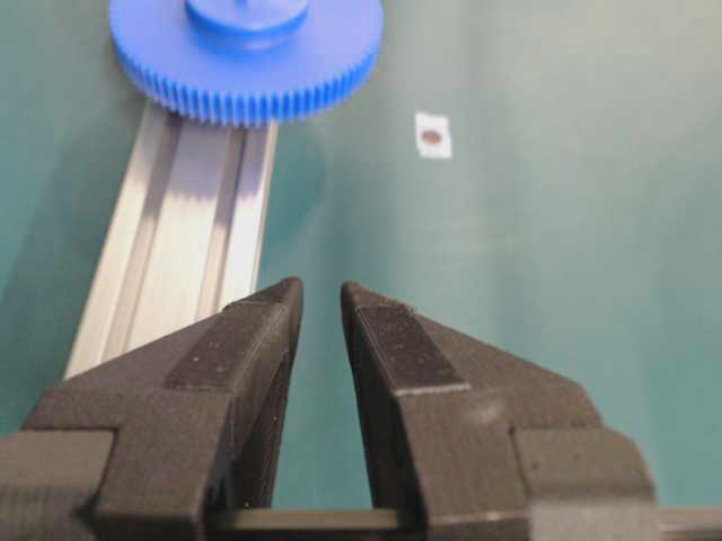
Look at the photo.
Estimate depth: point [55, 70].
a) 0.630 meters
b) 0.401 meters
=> b
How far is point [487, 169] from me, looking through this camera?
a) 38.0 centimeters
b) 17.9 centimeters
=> a
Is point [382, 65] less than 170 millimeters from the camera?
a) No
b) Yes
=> a
